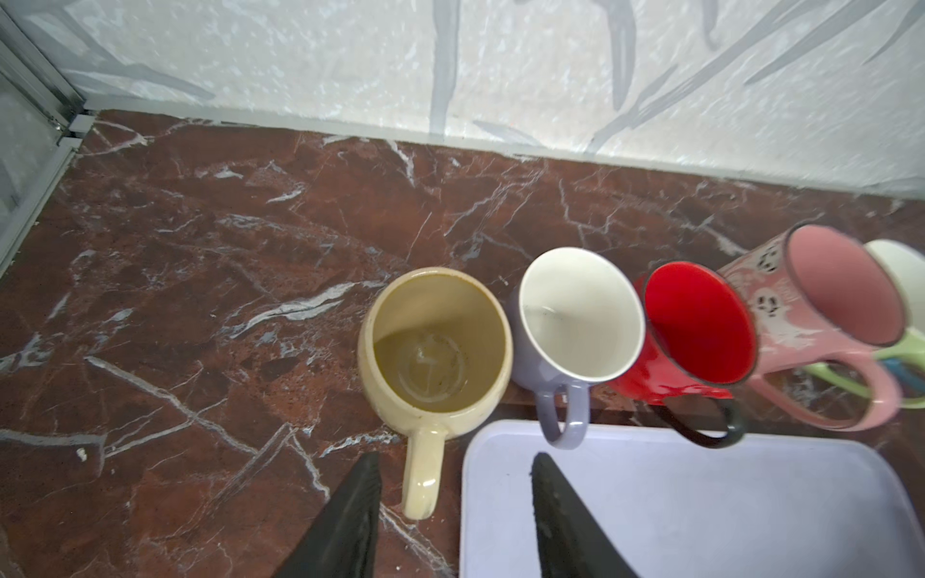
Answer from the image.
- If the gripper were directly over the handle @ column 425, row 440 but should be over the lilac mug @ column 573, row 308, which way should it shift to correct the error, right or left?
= right
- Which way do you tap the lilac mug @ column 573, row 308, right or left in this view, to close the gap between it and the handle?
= left
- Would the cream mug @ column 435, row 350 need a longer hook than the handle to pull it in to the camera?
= yes
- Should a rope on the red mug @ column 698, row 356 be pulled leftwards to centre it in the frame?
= yes
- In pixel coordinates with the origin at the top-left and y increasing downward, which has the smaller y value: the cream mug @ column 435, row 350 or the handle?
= the cream mug
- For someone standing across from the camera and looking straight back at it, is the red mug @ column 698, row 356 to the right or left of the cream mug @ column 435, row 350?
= left
